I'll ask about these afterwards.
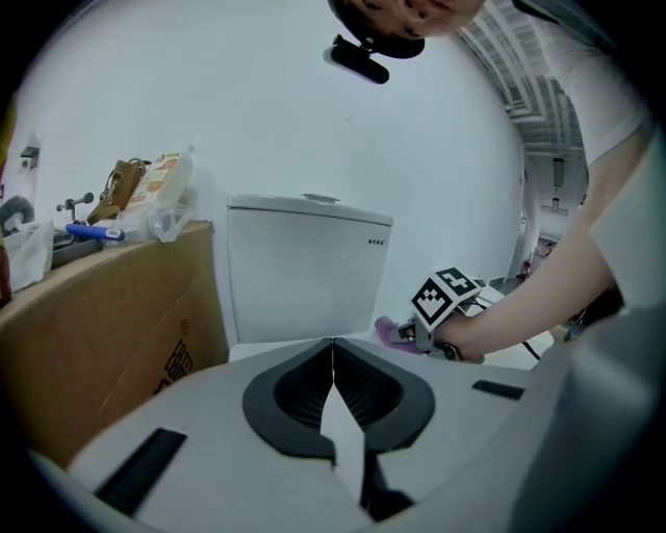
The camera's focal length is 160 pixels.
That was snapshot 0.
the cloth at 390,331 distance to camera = 31.7 cm
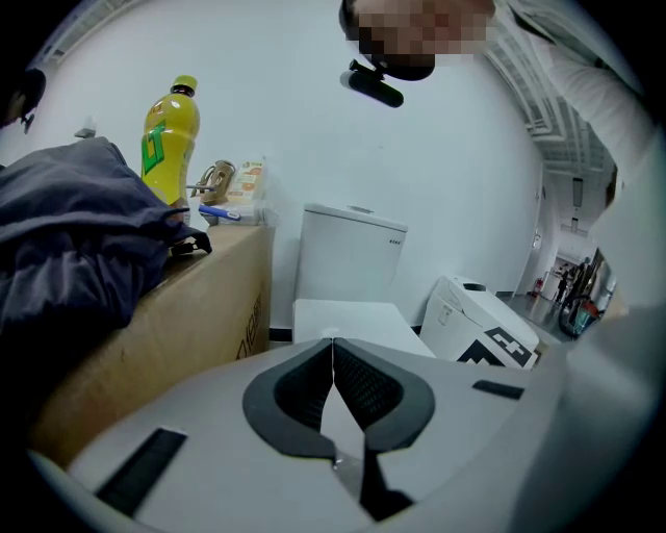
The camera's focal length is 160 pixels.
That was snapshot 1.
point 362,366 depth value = 7.5 cm
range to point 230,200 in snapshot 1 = 36.1 cm
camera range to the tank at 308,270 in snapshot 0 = 31.1 cm
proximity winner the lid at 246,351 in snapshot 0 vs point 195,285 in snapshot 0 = the lid at 246,351 in snapshot 0
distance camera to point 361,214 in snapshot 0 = 31.4 cm
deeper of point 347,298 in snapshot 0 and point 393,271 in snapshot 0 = point 393,271 in snapshot 0
